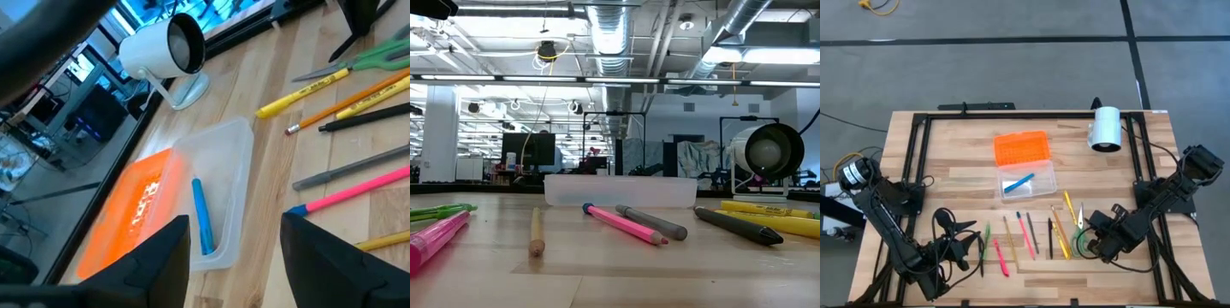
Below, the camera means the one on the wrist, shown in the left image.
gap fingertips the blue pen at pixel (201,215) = 10.9 in.
